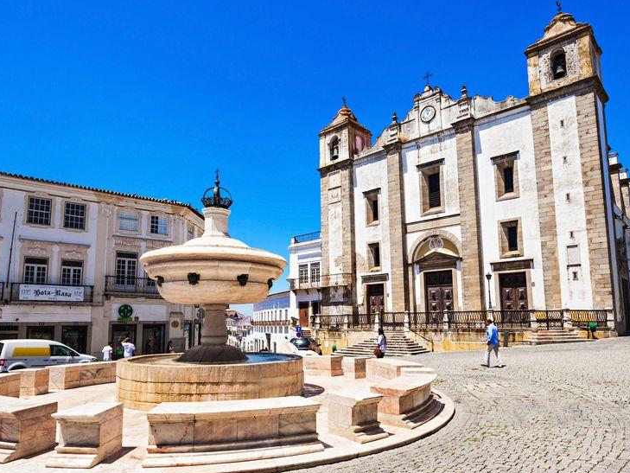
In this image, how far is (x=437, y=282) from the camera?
97.2 ft

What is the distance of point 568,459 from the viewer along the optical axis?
16.5ft

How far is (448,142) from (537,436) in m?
26.1

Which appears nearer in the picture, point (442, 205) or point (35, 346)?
point (35, 346)

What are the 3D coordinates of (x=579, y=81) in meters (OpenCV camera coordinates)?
(13.86, -8.11, 24.64)

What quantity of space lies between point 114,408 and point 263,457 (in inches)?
67.7

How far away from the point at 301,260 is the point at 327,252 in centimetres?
1520

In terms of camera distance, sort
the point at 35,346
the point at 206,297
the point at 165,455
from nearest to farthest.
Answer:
the point at 165,455
the point at 206,297
the point at 35,346

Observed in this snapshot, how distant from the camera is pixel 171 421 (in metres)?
4.94

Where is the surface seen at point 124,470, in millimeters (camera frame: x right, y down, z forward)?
(-1865, 2288, 4664)

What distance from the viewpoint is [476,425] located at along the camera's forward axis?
6.84 meters

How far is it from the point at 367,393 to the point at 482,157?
25.1 meters

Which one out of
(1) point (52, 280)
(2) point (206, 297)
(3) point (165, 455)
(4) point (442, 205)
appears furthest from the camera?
(4) point (442, 205)

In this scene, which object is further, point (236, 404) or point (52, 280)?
point (52, 280)

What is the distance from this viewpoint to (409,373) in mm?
8872

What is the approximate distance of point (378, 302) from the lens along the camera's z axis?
3203 cm

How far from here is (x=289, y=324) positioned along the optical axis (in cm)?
4621

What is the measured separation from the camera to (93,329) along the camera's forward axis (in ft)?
79.3

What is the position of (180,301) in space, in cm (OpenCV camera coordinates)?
(-238, 114, 838)

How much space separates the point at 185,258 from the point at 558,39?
26135 millimetres

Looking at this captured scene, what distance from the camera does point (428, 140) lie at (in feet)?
102

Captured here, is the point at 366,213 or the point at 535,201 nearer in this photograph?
the point at 535,201

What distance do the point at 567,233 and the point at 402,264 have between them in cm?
997
